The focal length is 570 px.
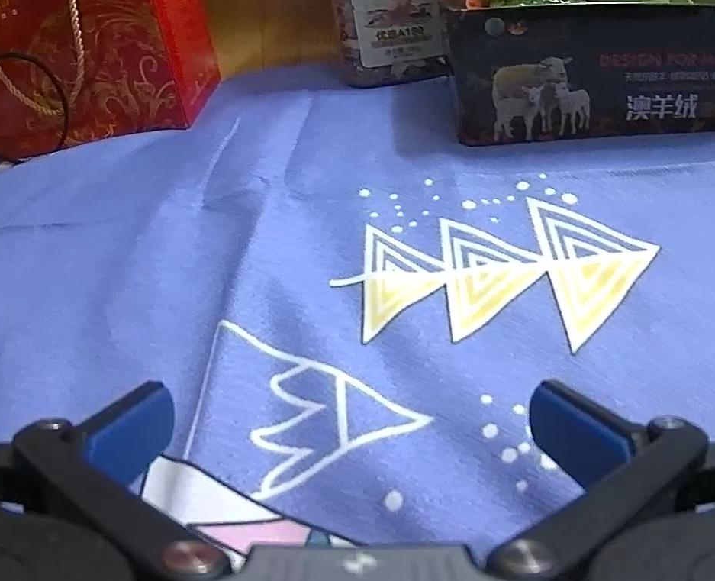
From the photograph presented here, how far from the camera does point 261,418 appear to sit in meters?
0.20

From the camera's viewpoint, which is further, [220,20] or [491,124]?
[220,20]

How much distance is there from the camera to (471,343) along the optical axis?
8.39 inches

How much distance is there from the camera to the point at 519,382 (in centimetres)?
19.7

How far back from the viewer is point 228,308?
23.6 cm

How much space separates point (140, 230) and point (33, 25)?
0.21m

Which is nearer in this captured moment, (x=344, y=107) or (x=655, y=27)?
(x=655, y=27)

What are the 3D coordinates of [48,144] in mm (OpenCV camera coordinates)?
(-258, -118, 415)

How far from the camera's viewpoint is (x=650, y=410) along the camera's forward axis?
0.583ft

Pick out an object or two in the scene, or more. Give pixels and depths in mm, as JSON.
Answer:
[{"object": "blue cloth", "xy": [115, 264], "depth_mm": 282}, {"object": "dark tin", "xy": [600, 73], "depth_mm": 284}]

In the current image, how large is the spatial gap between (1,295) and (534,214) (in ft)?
0.95

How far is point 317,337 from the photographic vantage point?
0.22 meters

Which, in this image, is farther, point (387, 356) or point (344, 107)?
point (344, 107)

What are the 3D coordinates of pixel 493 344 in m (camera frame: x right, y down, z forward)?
(0.051, 0.021, 0.212)

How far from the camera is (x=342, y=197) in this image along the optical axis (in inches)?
11.53

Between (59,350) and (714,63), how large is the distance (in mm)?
388

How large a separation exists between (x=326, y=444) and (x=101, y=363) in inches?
4.43

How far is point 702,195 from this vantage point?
9.93 inches
